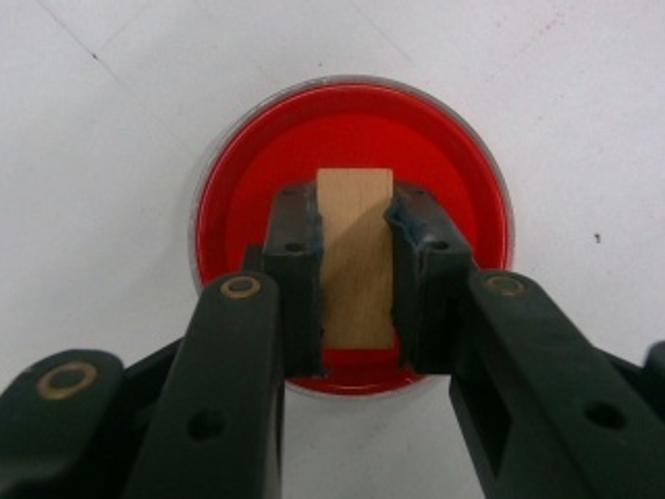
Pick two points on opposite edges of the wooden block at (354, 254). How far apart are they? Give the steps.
Physical size ≈ 3.9 cm
Edge pixels: (354, 169), (354, 348)
Apparent size = 348 - 169 = 179 px
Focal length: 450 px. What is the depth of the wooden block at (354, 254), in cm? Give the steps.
Depth = focal length * physical size / apparent size = 450 * 3.9 / 179 = 9.8 cm
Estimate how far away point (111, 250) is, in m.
0.13
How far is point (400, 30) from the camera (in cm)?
12.2
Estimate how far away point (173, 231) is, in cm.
12.5
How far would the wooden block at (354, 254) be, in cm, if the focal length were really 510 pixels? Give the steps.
Depth = focal length * physical size / apparent size = 510 * 3.9 / 179 = 11.1 cm
